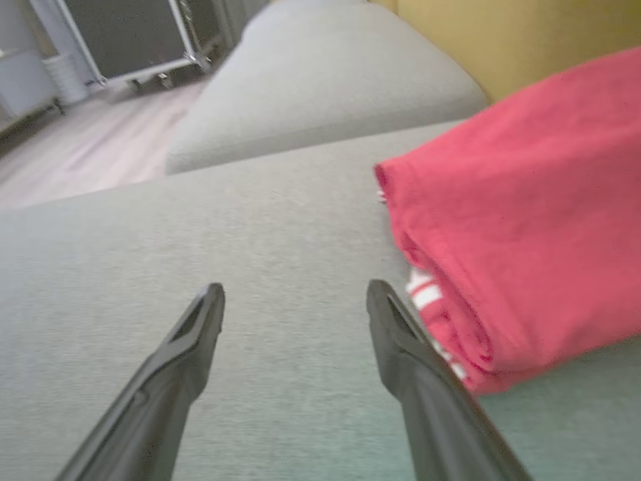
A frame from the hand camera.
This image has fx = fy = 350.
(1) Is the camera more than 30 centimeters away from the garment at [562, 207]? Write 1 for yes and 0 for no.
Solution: 0
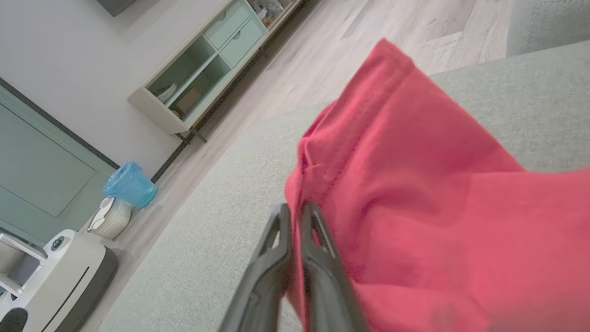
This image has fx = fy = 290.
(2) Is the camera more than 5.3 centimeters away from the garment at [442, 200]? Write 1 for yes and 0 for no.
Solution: 1
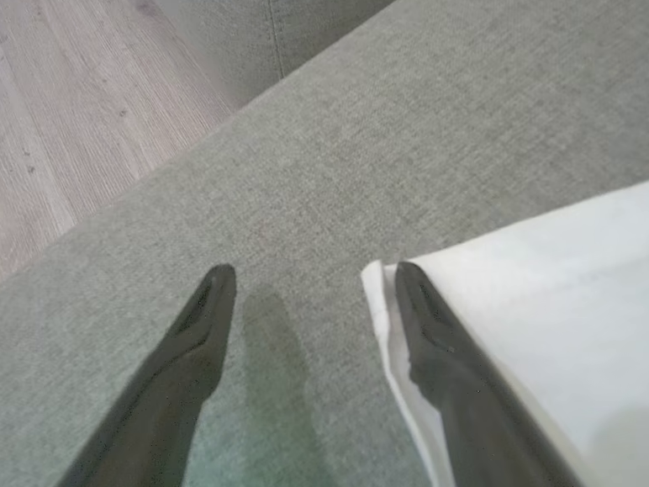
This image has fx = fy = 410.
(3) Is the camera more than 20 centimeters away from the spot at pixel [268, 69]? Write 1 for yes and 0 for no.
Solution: 1
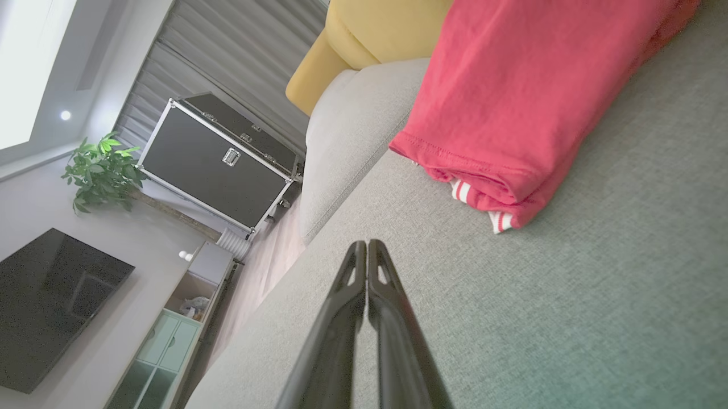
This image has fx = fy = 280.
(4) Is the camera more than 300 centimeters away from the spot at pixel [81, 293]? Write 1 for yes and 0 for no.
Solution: 0
